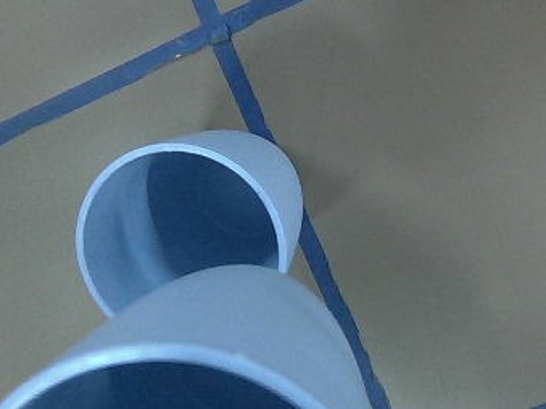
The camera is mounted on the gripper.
Prompt: Depth-wise, the spot at [34, 329] or the spot at [187, 406]: which comes first?
a. the spot at [34, 329]
b. the spot at [187, 406]
Response: b.

Prompt: How far off is the spot at [247, 372] from whoever took this picture?
a. 0.076 metres
b. 0.040 metres
c. 0.143 metres
Response: c.

Prompt: In this picture, how far from the camera is the spot at [186, 121]?
a. 0.369 metres
b. 0.518 metres
c. 0.727 metres
Response: a.

Prompt: Say the depth of the spot at [16, 37].
a. 0.605 metres
b. 0.979 metres
c. 1.583 metres
d. 0.374 metres
Response: d.

Prompt: Depth of the spot at [316, 392] from the viewer?
a. 0.146 metres
b. 0.478 metres
c. 0.264 metres
Response: a.

